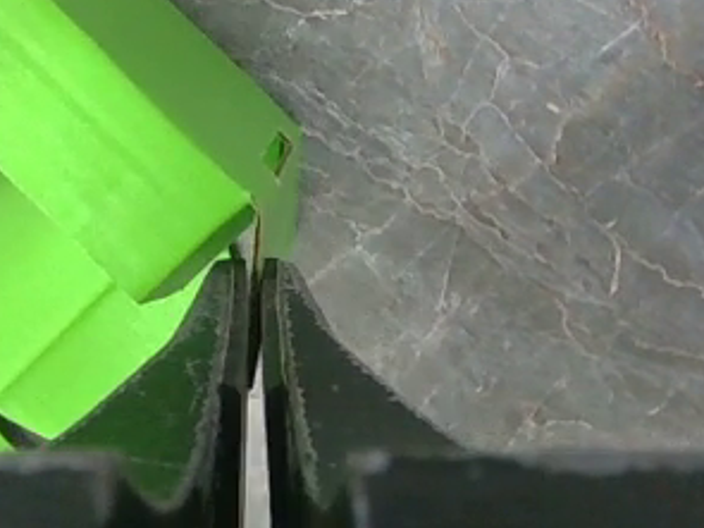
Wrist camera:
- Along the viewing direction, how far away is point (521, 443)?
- 9.2 inches
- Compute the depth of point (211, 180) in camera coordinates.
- 5.1 inches
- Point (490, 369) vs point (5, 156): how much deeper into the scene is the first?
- 3.9 inches
